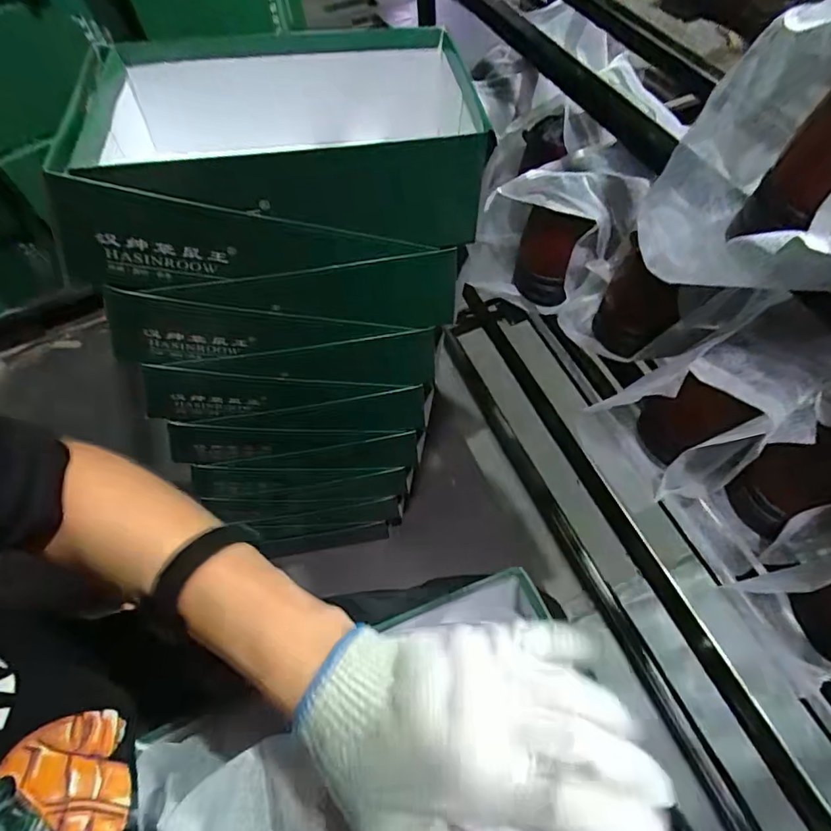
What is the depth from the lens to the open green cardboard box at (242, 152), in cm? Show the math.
Opposite edges: (44, 166), (492, 135)
True size across the line of sight ~ 41.2 cm
Size in pixels = sqrt((492 - 44)**2 + (166 - 135)**2) = 449 px
Focal length ~ 520 px
Distance from the camera = focal length * true size / size in pixels = 520 * 41.2 / 449 = 47.7 cm
